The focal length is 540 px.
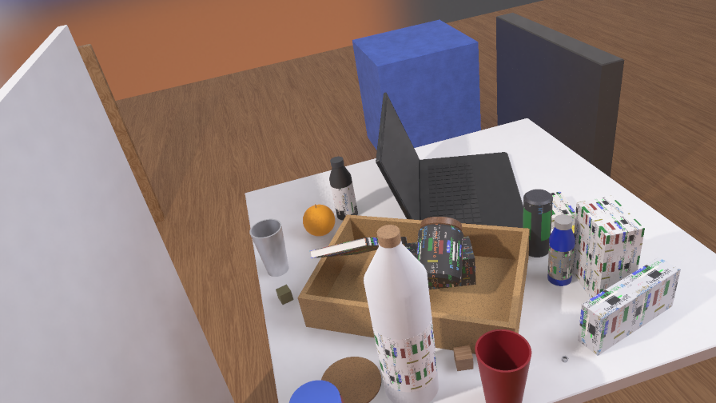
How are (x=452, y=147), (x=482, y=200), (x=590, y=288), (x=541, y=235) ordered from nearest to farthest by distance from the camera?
(x=590, y=288)
(x=541, y=235)
(x=482, y=200)
(x=452, y=147)

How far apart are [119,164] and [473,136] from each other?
0.938 meters

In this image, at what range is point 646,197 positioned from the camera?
8.472 feet

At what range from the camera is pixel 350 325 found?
968 millimetres

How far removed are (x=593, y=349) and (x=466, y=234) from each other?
0.319 m

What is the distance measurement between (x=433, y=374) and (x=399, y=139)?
2.094ft

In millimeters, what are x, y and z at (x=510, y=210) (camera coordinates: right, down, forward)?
(339, 20, 1197)

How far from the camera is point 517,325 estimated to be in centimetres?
88.2

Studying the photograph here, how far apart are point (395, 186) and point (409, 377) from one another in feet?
1.416

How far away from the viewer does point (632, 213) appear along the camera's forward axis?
3.747ft

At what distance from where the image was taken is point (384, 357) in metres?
0.790

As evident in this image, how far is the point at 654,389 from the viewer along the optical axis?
1.744m

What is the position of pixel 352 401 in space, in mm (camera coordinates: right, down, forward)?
(-8, 318, 857)

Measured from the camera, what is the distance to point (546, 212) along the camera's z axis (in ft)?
3.318

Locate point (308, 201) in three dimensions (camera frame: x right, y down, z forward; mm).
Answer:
(-126, 1, 1379)

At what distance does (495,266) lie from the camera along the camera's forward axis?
1067 mm

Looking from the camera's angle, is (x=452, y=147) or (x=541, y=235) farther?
(x=452, y=147)

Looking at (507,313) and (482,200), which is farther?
(482,200)

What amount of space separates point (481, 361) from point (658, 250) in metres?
0.516

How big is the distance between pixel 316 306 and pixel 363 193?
462 mm

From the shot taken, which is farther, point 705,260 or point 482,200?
point 482,200

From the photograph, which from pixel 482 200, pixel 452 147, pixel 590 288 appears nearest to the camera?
pixel 590 288

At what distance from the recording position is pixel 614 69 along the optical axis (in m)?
2.011
